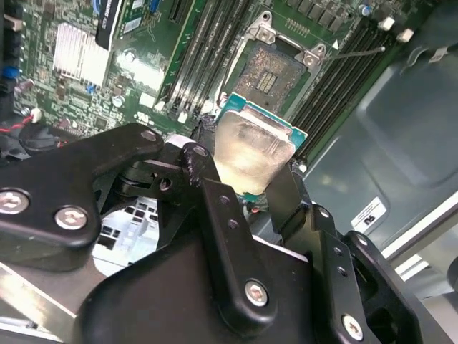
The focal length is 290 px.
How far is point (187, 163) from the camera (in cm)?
10.3
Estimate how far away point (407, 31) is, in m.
0.223
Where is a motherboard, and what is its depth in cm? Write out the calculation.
Location: (105, 64)
Edge pixels: (18, 77), (376, 77)
Size in pixels = 376 - 18 = 358 px
Actual size ≈ 33.5 cm
Depth = focal length × actual size / size in pixels = 290 × 33.5 / 358 = 27.1 cm
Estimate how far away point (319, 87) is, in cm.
26.7
